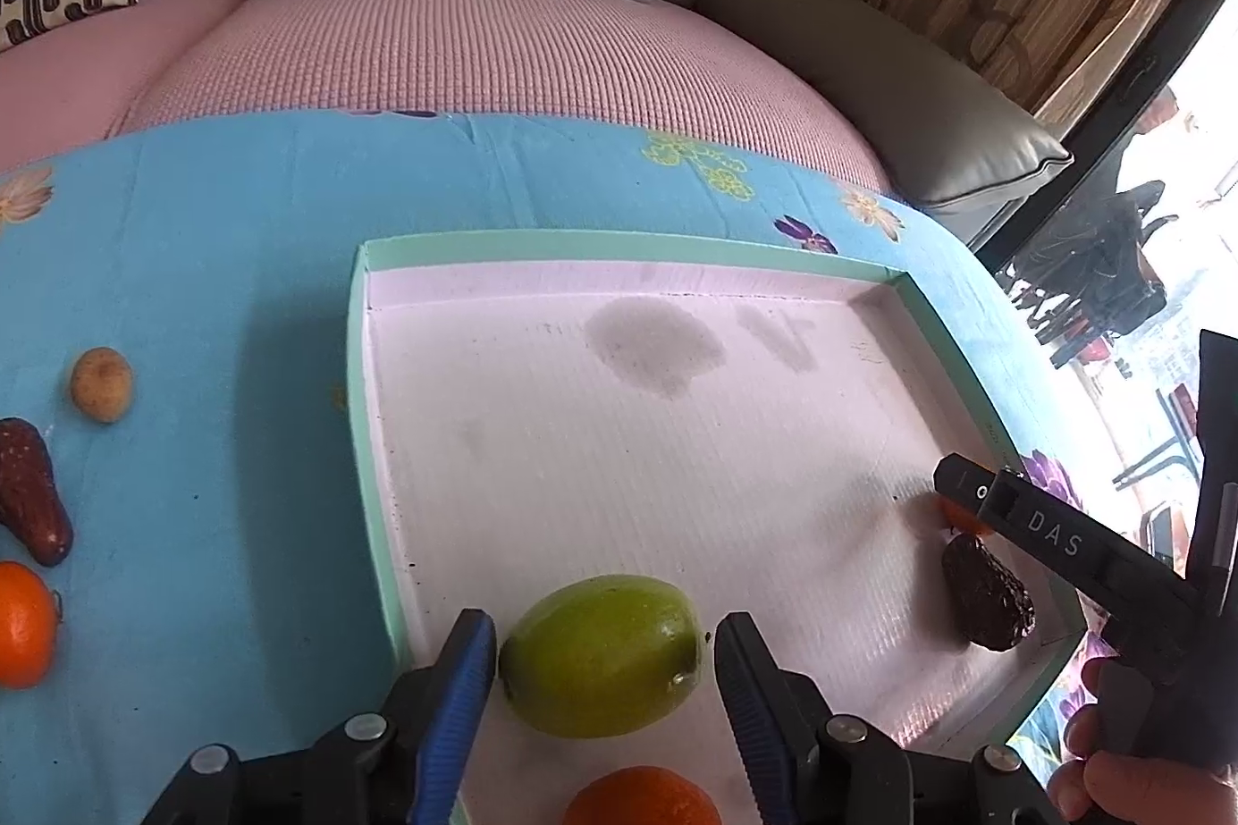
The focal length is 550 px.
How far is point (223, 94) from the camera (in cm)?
23.3
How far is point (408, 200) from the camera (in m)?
0.21
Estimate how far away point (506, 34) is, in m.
0.33
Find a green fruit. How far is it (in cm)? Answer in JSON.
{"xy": [602, 658], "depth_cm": 10.9}
